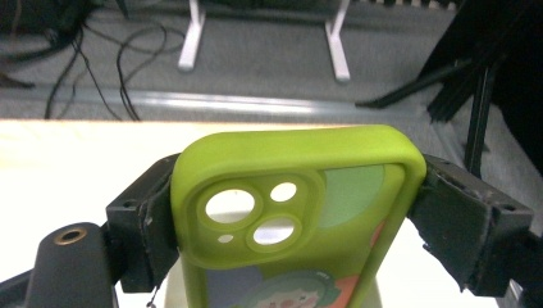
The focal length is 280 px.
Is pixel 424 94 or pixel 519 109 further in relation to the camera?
pixel 424 94

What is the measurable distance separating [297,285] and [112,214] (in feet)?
0.211

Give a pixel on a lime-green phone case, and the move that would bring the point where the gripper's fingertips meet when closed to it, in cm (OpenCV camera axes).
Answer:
(291, 193), offset (-0.3, 0.4, -3.7)

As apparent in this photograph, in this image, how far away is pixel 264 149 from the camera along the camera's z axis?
2.81 inches

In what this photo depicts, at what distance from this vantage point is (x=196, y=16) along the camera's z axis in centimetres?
140.8

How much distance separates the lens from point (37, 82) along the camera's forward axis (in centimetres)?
116.3

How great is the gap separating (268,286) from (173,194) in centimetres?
4.7

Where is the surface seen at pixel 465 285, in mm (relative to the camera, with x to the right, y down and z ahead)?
(52, 35, 74)

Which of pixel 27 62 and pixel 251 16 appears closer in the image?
pixel 27 62

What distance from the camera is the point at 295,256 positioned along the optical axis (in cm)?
8.8

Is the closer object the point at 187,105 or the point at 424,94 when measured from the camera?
the point at 187,105

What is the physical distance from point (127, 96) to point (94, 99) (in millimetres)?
130

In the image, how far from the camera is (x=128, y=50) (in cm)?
133.8

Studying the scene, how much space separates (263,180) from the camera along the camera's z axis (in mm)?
72

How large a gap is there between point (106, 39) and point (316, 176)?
163.2 centimetres

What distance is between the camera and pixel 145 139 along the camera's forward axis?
295mm

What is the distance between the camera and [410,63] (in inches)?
60.37

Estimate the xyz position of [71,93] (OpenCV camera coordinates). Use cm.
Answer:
(-83.9, -25.2, 115.9)
